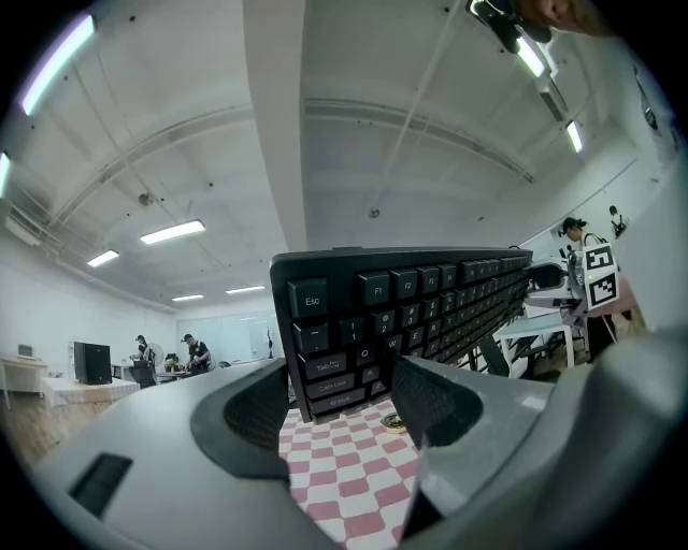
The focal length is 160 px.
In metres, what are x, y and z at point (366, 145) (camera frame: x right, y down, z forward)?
(0.353, -1.990, 2.057)

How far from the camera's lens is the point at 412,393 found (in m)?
0.068

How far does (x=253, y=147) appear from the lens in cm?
181.3

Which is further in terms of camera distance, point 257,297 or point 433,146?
point 257,297

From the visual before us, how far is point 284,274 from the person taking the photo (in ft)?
0.225

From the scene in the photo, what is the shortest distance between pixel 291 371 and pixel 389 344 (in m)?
0.058

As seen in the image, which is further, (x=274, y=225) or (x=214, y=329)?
(x=214, y=329)

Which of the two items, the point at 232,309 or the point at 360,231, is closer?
the point at 360,231

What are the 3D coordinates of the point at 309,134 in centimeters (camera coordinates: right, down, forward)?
(-45.1, -192.5, 176.6)

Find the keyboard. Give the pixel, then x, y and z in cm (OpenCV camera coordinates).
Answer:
(409, 306), at (3.9, 1.8, 9.2)

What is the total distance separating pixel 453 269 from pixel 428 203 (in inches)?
161.67

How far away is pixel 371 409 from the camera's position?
0.750m

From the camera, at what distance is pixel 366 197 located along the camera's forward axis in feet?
9.830

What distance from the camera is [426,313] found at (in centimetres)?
9.7

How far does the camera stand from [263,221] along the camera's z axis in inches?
131.38

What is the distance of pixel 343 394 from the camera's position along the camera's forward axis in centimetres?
8.8

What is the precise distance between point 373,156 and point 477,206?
347.2cm

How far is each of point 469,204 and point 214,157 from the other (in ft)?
17.979
